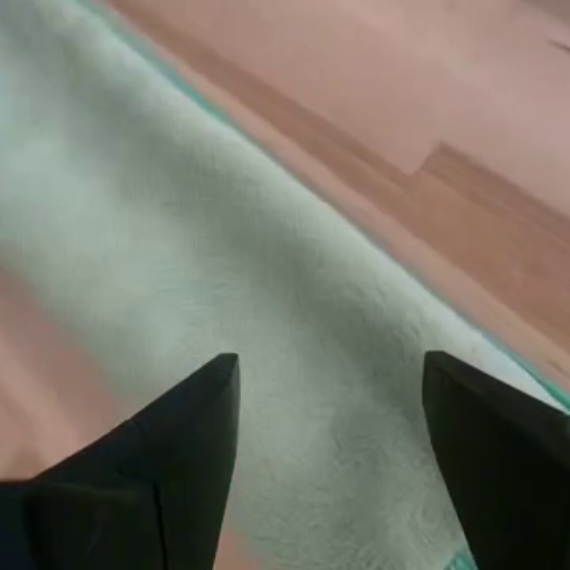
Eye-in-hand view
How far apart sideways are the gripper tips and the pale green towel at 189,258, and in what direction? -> Roughly 4.3cm left.
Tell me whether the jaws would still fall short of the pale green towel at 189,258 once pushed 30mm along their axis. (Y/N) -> Y
